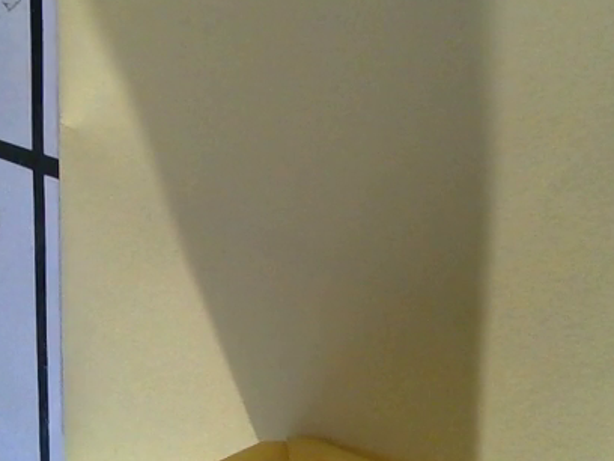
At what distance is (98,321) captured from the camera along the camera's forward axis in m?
0.12

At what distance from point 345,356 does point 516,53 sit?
44 millimetres

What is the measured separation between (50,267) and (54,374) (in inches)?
1.00

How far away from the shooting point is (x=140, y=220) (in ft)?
0.34

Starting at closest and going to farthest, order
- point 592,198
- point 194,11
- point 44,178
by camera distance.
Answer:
point 592,198 → point 194,11 → point 44,178

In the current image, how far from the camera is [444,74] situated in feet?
0.23

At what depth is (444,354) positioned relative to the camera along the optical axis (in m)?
0.08

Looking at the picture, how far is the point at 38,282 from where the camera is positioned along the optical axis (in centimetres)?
12.4

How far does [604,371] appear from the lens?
0.215 ft

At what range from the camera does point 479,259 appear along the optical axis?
0.233 ft

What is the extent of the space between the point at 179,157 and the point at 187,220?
10 mm

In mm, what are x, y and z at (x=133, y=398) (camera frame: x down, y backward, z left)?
(33, -113, 34)

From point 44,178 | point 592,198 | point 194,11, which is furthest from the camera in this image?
point 44,178

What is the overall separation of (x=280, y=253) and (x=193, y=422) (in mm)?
39

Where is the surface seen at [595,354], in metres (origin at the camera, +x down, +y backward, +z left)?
(0.014, -0.066, -0.031)

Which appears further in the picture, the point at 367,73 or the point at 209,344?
the point at 209,344

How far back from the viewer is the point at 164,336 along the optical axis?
10.5cm

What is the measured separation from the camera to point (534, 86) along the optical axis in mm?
64

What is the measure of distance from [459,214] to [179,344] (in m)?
0.06

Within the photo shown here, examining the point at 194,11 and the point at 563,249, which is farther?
the point at 194,11

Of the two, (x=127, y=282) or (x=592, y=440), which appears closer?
(x=592, y=440)

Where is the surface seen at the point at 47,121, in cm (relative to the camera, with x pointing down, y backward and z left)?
(-2.1, -11.2, 5.0)
